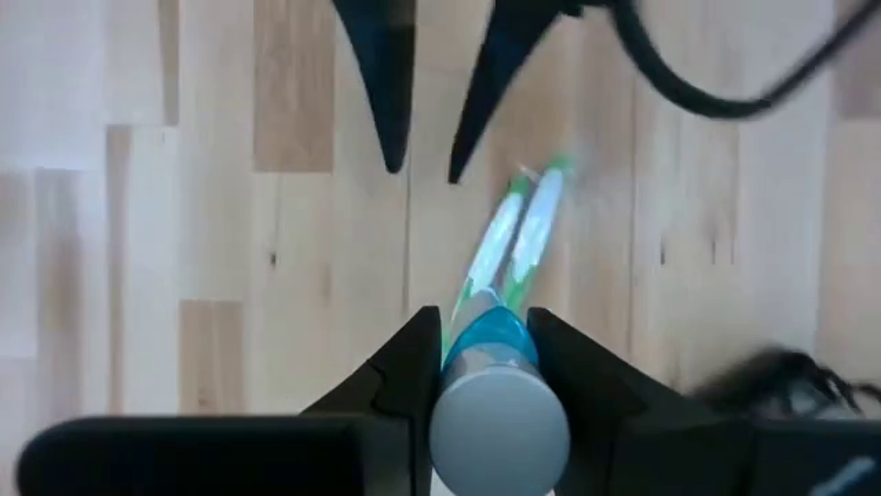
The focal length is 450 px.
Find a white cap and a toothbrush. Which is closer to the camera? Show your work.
White cap: at (500, 426), depth: about 6.7 cm
Toothbrush: at (537, 228), depth: about 23.2 cm
Comparison: 6.7 < 23.2
Closer: white cap
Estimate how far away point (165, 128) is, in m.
0.254
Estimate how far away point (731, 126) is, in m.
0.235
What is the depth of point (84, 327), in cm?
26.1
